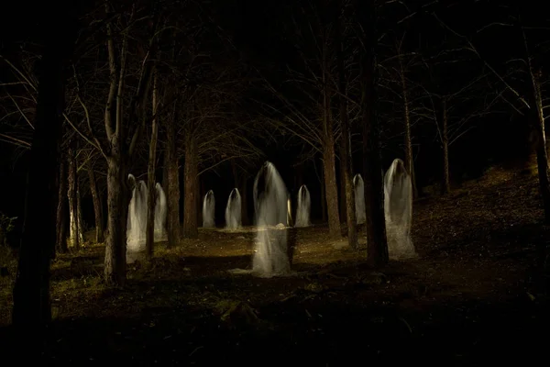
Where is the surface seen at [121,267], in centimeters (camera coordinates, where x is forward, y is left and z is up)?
(923, 344, -188)

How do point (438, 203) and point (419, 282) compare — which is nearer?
point (419, 282)

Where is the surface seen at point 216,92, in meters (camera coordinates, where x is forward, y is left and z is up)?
(16.83, 2.38, 3.72)

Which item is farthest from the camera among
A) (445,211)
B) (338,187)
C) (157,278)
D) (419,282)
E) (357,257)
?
(338,187)

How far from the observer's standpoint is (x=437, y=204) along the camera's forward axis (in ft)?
69.1

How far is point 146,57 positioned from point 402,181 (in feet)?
75.0

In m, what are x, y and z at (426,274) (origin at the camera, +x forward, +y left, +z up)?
(9.03, -3.33, -2.00)

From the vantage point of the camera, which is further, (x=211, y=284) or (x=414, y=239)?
(x=414, y=239)

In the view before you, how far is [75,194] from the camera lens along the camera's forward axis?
59.8ft

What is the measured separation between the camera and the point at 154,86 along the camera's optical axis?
13.9 meters

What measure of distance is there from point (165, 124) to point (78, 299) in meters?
10.7

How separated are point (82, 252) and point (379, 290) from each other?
46.0ft

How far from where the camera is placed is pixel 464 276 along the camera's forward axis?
8516mm

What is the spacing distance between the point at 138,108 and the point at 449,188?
19.7 meters

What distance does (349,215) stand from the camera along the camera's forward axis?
14586 mm

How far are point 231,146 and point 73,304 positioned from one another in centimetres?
1614

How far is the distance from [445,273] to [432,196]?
16.1 meters

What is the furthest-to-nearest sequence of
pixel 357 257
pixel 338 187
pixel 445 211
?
pixel 338 187 > pixel 445 211 > pixel 357 257

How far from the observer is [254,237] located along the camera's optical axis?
917 inches

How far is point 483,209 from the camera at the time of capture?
648 inches

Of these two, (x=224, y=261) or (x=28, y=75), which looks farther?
(x=224, y=261)

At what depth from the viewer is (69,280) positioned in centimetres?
1020

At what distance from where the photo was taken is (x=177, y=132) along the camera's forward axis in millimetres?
19062
